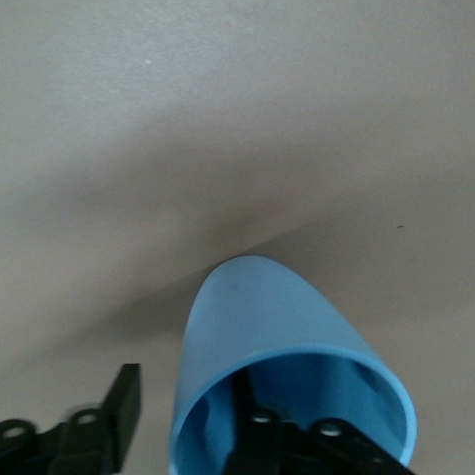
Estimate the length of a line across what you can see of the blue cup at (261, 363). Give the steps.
Real span ~ 7.3 cm
Opposite edges: (180, 368), (378, 357)
Span in pixels = sqrt((378 - 180)**2 + (368 - 357)**2) = 198 px
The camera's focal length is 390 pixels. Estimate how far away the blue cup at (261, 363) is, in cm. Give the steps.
Depth = focal length * real span / span in pixels = 390 * 7.3 / 198 = 14.4 cm
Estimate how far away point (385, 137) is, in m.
0.20
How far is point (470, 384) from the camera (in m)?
0.26
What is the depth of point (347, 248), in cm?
22.2
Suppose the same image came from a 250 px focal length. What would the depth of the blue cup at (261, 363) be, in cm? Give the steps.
Depth = focal length * real span / span in pixels = 250 * 7.3 / 198 = 9.2 cm
